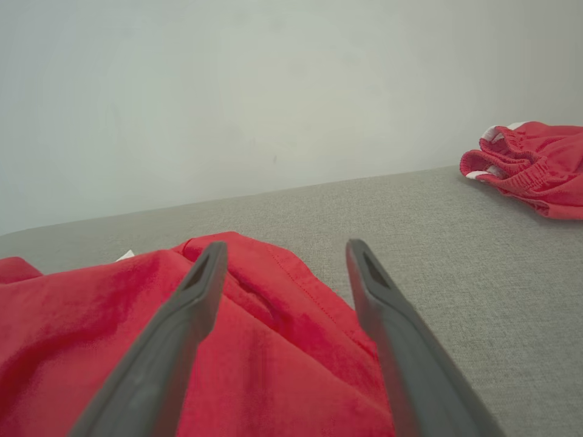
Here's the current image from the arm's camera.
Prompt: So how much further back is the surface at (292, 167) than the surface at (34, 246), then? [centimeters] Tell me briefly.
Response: Just about 17.1 centimetres.

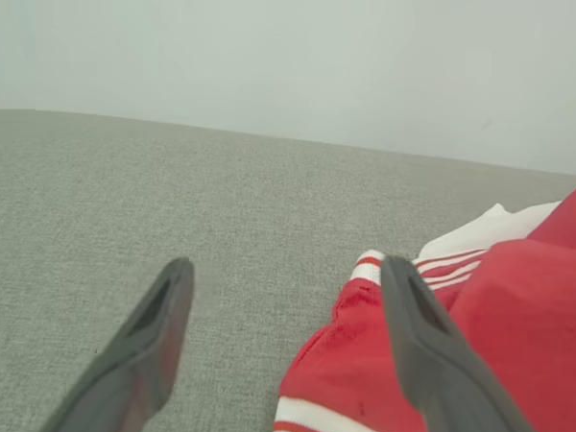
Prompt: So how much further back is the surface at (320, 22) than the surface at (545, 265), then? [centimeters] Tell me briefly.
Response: Just about 37.1 centimetres.

